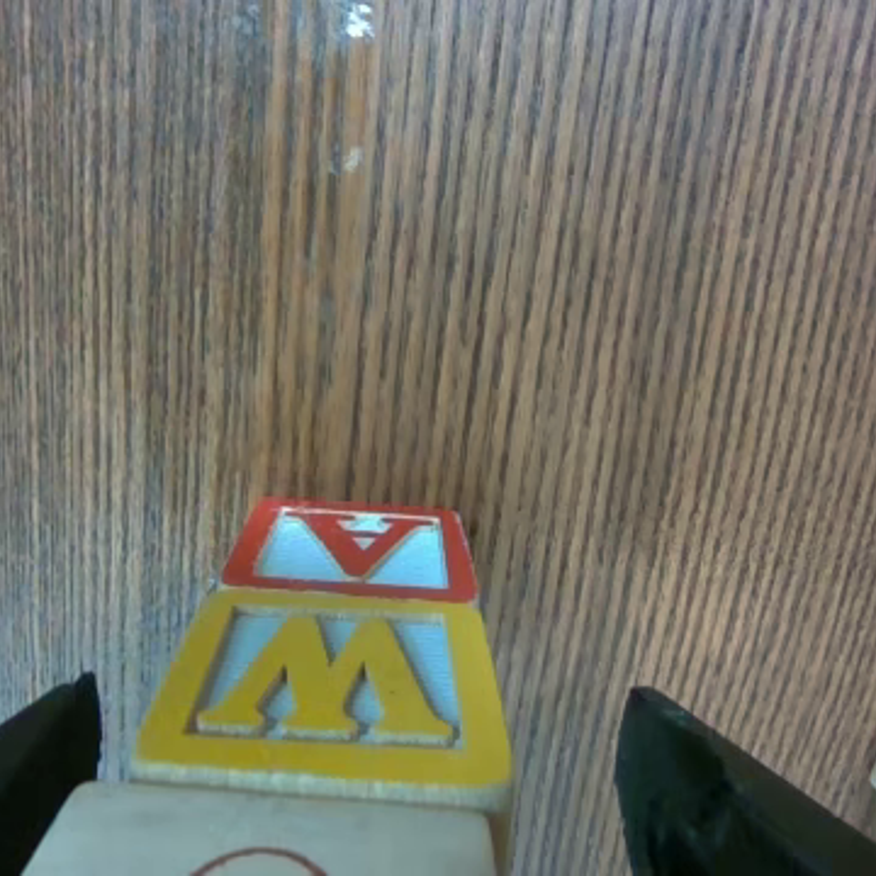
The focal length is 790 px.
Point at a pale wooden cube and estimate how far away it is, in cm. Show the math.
Pixel: (130, 828)
Edges: (49, 829), (487, 829)
Size in the image = 487 - 49 = 438 px
Real size: about 3.0 cm
Distance = focal length * real size / size in the image = 790 * 3.0 / 438 = 5.4 cm
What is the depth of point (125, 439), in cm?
11.7
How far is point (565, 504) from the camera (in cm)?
11.5
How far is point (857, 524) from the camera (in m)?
0.114
